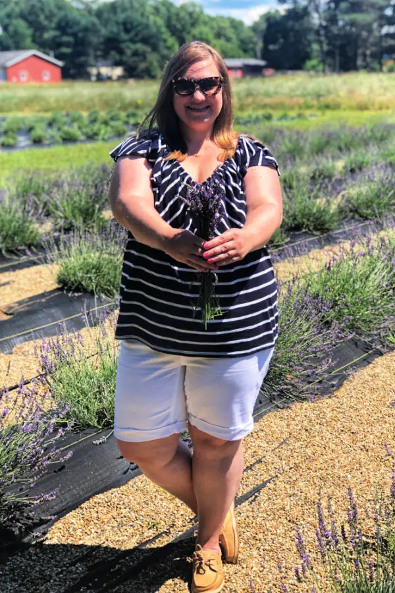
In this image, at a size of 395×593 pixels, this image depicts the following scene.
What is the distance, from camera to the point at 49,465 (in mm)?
2674

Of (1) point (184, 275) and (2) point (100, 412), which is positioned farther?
(2) point (100, 412)

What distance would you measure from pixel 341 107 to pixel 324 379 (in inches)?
1035

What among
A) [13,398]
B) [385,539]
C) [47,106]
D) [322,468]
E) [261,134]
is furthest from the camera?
[47,106]

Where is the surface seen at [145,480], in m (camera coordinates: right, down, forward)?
(-0.22, 0.79, 2.69)

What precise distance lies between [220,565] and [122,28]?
82945mm

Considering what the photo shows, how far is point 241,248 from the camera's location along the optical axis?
1.71m

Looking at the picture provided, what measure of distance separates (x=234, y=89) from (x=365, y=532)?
118ft

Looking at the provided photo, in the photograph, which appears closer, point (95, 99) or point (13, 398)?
point (13, 398)

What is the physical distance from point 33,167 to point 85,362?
32.2ft

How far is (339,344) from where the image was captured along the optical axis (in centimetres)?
380

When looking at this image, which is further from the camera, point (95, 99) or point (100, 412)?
point (95, 99)

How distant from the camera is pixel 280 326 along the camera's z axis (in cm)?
347

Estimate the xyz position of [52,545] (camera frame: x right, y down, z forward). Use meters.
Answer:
(-0.54, 0.92, 2.33)

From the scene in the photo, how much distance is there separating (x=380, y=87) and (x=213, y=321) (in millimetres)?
35774

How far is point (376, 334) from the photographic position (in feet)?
13.4

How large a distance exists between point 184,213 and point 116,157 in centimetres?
29

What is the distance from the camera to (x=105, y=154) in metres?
13.6

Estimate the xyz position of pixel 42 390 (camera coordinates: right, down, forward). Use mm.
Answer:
(-807, 489, 3279)

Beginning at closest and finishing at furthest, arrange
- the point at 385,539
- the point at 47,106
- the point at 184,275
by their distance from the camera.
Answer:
the point at 184,275
the point at 385,539
the point at 47,106

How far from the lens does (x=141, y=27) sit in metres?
75.4

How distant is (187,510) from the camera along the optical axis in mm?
2520

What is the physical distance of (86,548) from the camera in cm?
231
